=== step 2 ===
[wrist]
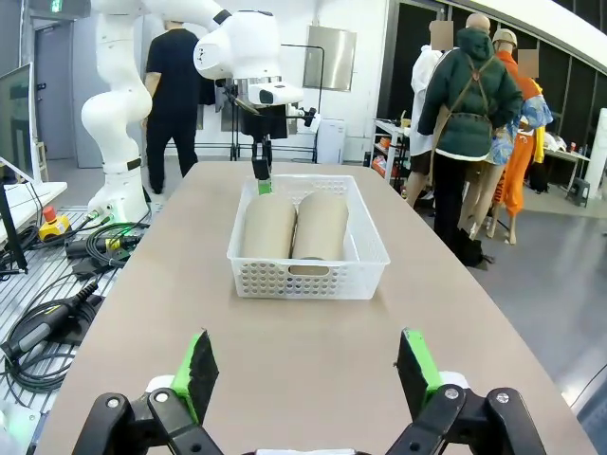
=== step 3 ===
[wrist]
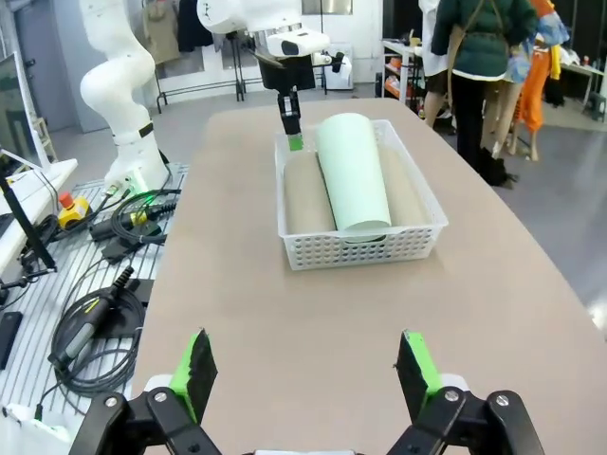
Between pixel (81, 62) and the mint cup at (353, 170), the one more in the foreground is the mint cup at (353, 170).
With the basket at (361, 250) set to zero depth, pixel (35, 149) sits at 27.3cm.
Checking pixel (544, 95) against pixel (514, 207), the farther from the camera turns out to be pixel (544, 95).
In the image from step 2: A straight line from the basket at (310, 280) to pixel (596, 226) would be 459.0cm long.
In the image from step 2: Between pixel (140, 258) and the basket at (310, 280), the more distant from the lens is pixel (140, 258).
